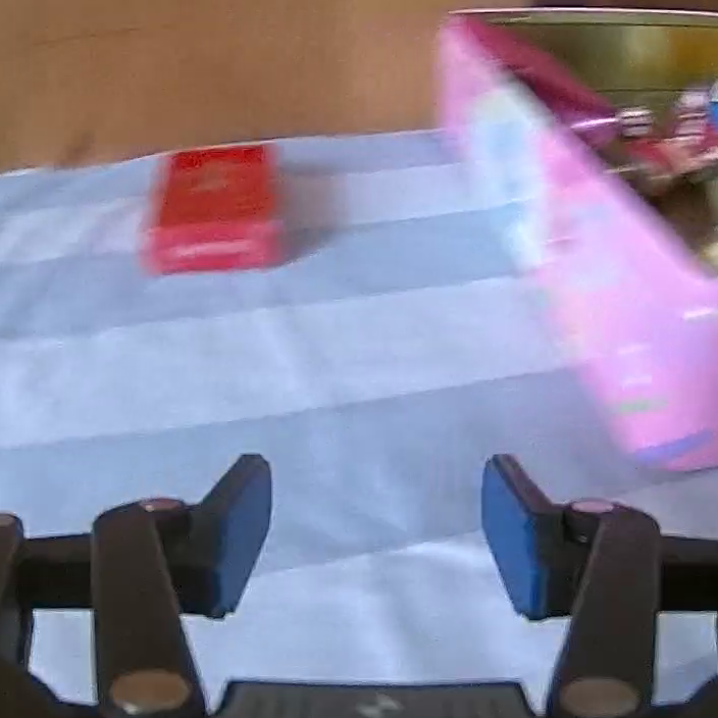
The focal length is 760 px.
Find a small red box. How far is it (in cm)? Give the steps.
Pixel: (212, 198)
Opposite edges: (152, 212), (276, 204)
Size in the image = sqrt((276 - 152)^2 + (212 - 204)^2) = 124 px
Actual size ≈ 5.5 cm
Depth = focal length * actual size / size in the image = 760 * 5.5 / 124 = 33.7 cm
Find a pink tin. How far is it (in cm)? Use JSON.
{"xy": [705, 368], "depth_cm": 20.4}
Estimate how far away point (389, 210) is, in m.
0.367
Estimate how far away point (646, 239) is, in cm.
21.5
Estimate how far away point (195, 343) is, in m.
0.279
